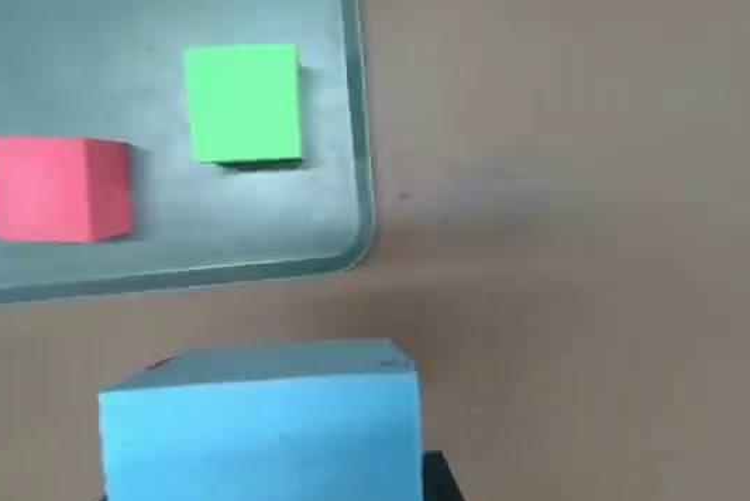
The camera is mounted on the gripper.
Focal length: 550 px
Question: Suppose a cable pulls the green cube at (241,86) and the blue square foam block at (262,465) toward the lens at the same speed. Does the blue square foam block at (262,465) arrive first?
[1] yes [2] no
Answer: [1] yes

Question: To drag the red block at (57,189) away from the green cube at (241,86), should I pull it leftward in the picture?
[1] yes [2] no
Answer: [1] yes

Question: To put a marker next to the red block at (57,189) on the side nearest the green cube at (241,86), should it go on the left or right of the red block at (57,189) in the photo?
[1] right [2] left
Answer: [1] right

